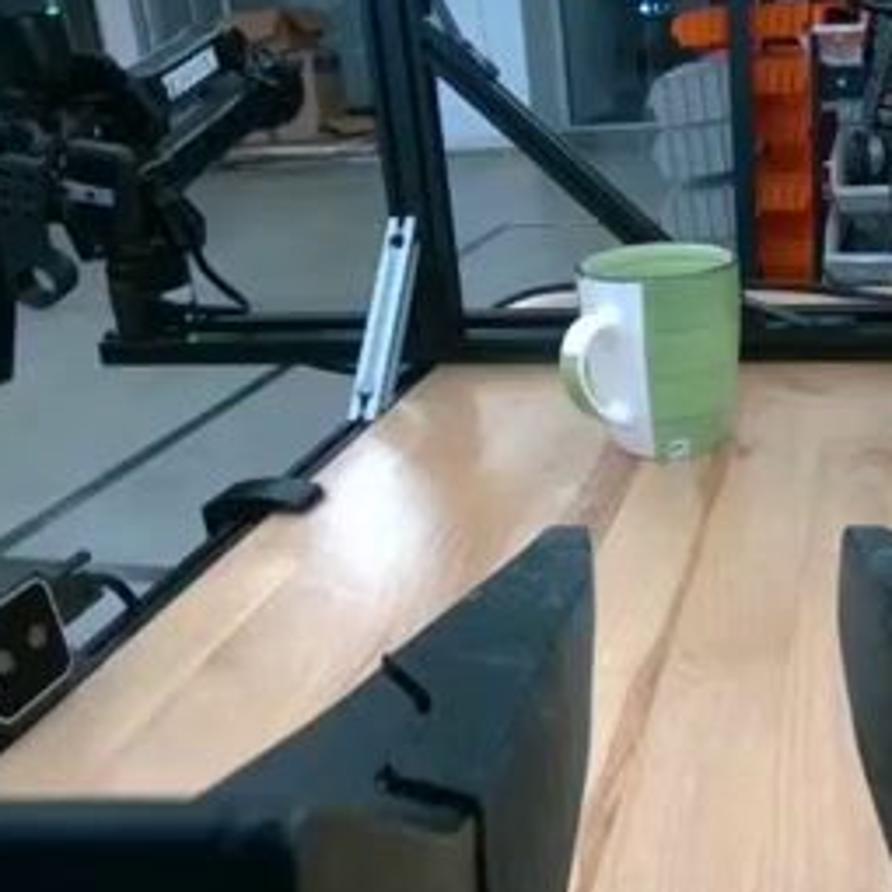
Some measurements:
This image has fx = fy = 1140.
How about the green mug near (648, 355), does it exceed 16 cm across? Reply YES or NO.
NO

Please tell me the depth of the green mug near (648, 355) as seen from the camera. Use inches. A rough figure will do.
23

